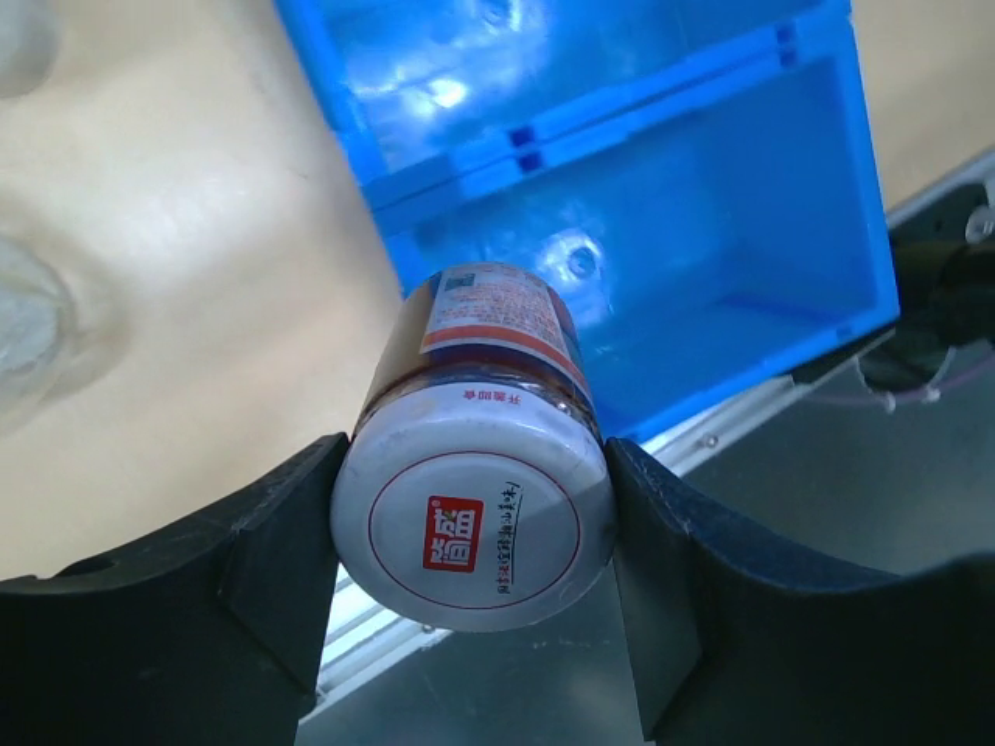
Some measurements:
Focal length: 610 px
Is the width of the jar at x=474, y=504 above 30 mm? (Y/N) Y
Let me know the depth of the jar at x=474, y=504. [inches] I'd estimate 4.7 in.
